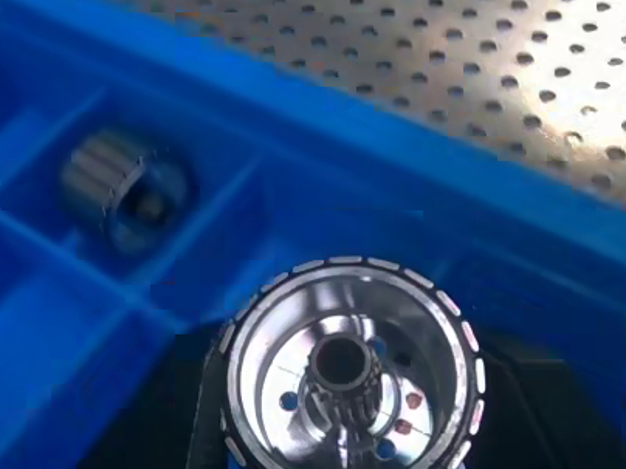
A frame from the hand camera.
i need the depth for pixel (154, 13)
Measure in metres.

I'd estimate 0.281 m.

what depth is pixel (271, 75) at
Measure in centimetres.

It's about 15.8 cm away.

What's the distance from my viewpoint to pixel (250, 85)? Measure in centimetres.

It's roughly 15.6 cm from the lens.

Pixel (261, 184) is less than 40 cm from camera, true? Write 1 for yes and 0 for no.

1

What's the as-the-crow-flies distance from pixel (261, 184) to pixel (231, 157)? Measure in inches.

I'd say 0.4 in.

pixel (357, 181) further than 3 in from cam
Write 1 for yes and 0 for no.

1

